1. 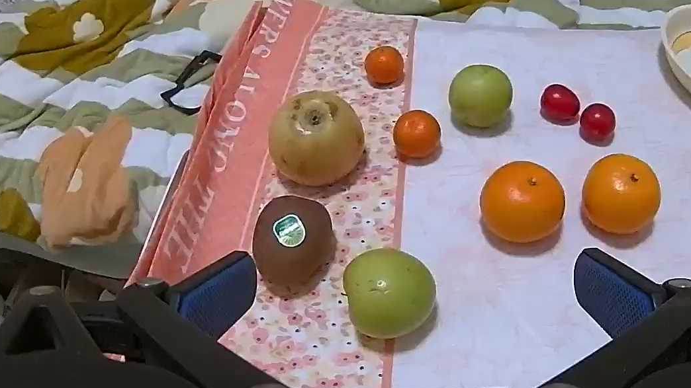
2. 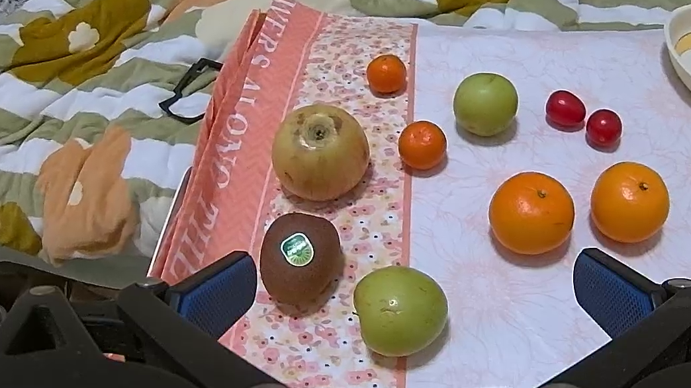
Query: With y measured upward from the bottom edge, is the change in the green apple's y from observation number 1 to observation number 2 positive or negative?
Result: positive
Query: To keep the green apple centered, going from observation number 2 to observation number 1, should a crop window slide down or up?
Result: down
